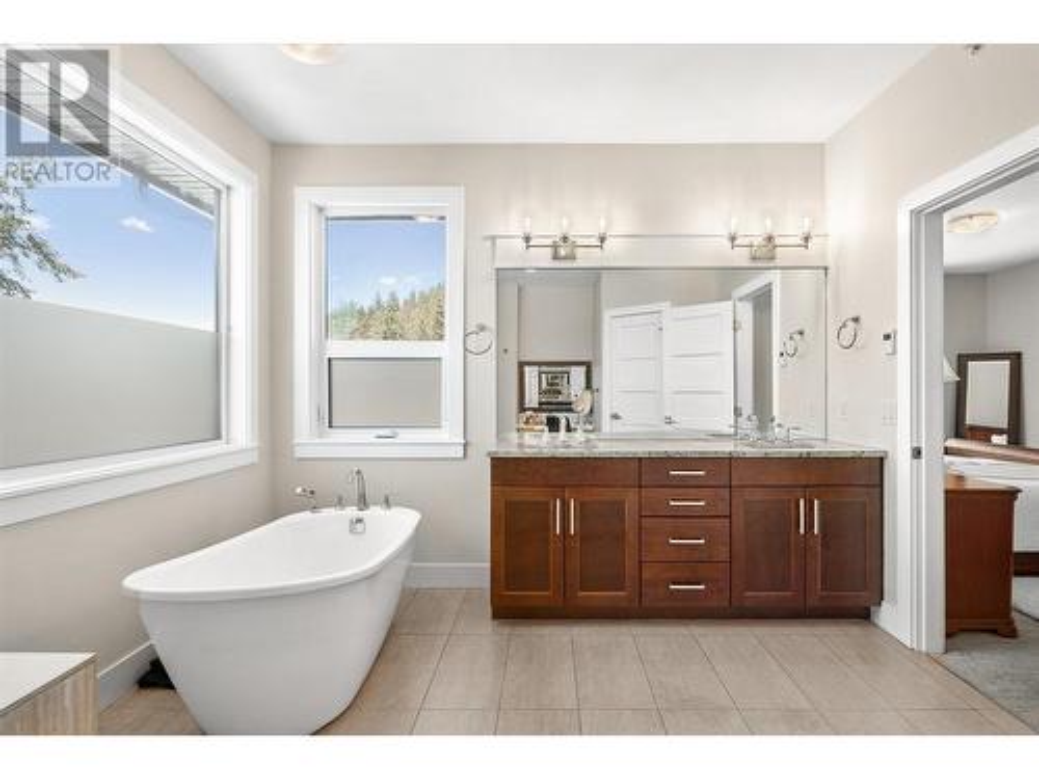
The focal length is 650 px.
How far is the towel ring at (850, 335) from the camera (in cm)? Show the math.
Edge pixels: (848, 316), (848, 350)
Actual size ≈ 17.5 cm
Apparent size = 350 - 316 = 34 px
Distance from the camera = focal length * actual size / apparent size = 650 * 17.5 / 34 = 334.6 cm
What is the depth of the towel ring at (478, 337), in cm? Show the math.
Edge pixels: (479, 322), (479, 356)
Actual size ≈ 19.7 cm
Apparent size = 356 - 322 = 34 px
Distance from the camera = focal length * actual size / apparent size = 650 * 19.7 / 34 = 376.6 cm
